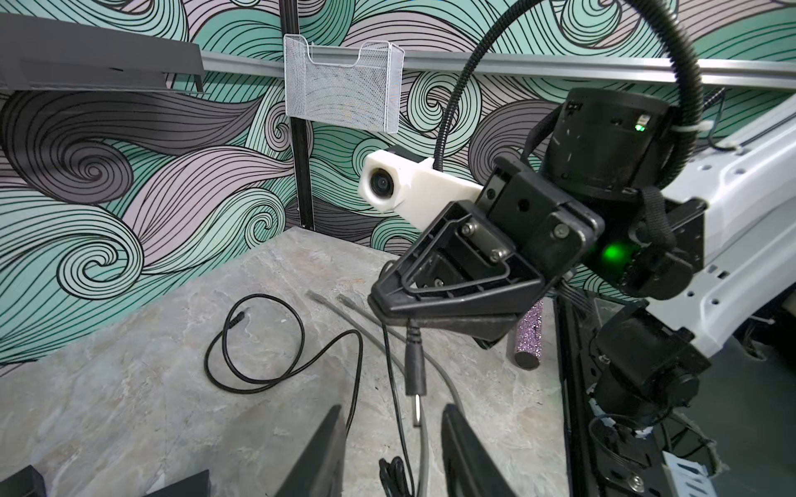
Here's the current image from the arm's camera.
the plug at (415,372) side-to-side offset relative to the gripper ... right 0.4 inches
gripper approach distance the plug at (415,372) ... 0.6 inches
